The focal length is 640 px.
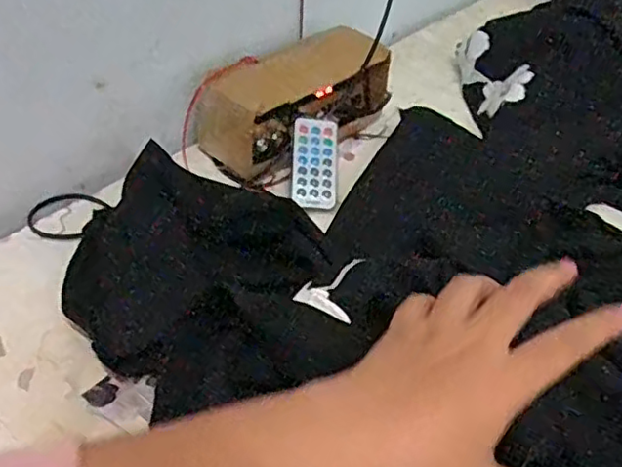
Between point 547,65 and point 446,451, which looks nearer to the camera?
point 446,451

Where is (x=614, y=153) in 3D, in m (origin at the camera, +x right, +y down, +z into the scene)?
(0.283, -0.074, 0.592)

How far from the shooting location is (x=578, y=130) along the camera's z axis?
0.612 m

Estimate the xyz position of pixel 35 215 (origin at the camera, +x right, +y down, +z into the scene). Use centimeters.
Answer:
(-22.0, -1.4, 51.8)

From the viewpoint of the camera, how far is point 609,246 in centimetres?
51.3

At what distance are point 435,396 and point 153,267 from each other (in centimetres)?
24.6

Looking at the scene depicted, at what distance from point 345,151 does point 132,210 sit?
0.726 feet

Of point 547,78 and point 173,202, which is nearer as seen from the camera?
point 173,202

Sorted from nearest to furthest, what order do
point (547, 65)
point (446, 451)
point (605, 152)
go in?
point (446, 451) < point (605, 152) < point (547, 65)

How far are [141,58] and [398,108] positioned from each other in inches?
10.55

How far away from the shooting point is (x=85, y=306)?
44.8 cm

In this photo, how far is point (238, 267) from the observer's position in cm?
45.8

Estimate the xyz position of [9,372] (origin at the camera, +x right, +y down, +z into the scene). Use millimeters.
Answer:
(-195, 90, 421)

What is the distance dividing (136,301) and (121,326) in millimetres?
20

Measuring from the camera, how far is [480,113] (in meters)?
0.671

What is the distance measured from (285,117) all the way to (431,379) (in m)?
0.360

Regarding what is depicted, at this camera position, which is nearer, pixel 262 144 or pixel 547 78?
pixel 262 144

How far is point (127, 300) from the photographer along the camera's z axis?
0.447 metres

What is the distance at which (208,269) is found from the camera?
46.0cm

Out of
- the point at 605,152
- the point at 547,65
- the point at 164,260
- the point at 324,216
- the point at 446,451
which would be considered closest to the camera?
the point at 446,451

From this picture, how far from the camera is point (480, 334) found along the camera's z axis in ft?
1.018

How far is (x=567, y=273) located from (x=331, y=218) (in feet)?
0.757

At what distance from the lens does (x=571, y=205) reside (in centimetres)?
56.1
